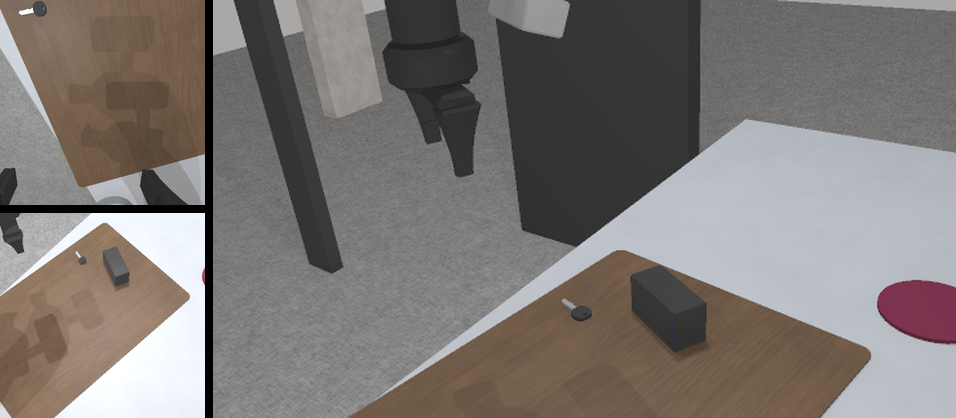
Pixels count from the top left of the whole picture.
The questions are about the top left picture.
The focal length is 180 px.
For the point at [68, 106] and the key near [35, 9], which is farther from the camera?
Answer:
I'd go with the point at [68, 106].
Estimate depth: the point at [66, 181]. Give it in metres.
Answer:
1.160 metres from the camera.
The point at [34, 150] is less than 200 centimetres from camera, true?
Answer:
yes
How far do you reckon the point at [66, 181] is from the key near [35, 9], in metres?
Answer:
Estimated: 1.142 metres.
